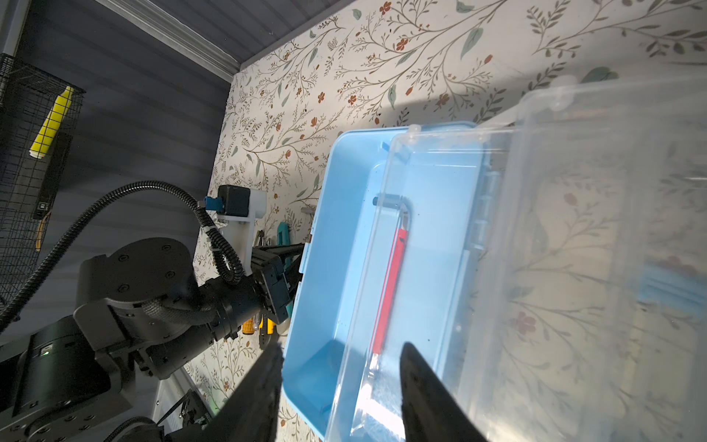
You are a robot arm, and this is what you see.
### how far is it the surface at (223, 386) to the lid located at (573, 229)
around 22.0 inches

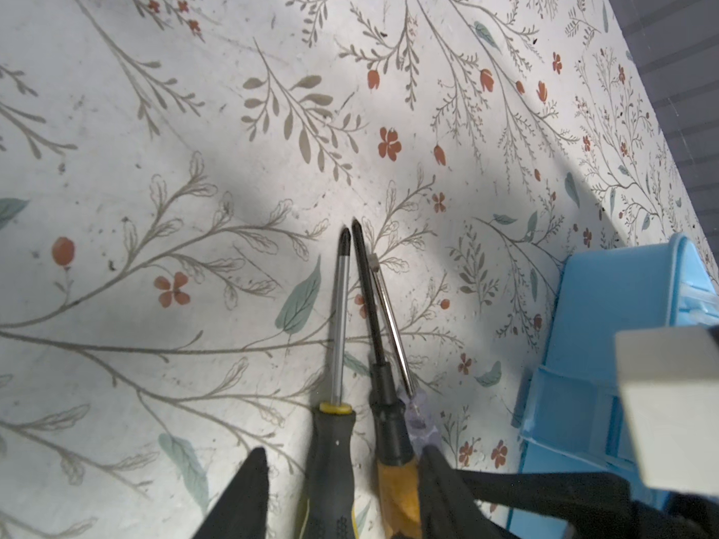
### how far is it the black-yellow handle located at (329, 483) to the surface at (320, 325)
around 2.3 inches

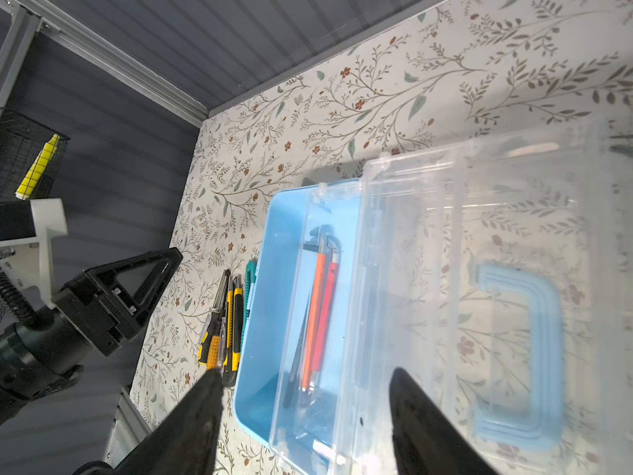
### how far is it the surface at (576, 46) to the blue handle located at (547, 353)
around 10.1 inches

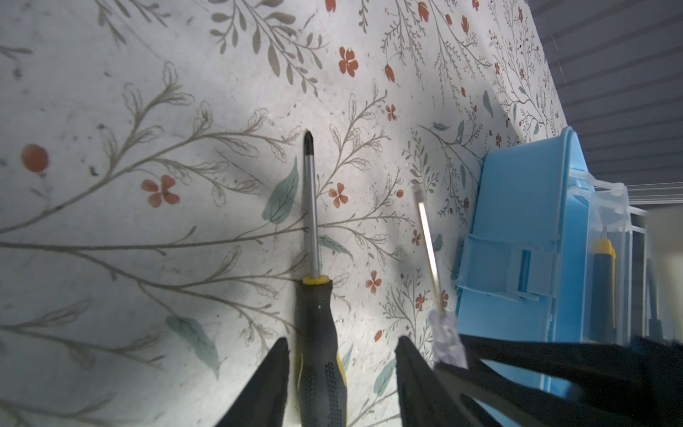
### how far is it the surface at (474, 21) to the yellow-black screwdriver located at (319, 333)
around 12.6 inches

